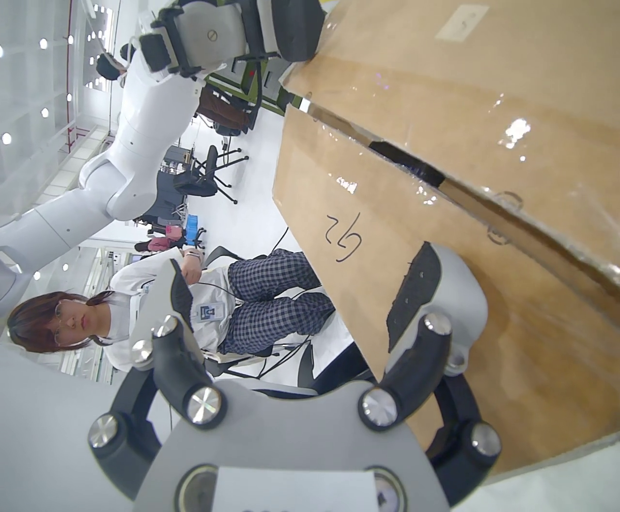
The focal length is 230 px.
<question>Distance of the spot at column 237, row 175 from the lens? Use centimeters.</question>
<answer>304.3 centimeters</answer>
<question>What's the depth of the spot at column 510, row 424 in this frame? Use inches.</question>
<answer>3.1 inches</answer>
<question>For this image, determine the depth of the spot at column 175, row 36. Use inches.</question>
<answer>6.8 inches</answer>
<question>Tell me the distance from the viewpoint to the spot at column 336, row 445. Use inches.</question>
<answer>2.0 inches</answer>
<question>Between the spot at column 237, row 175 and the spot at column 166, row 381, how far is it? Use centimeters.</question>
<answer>324.0 centimeters</answer>
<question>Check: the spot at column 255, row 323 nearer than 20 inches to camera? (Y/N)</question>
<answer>N</answer>
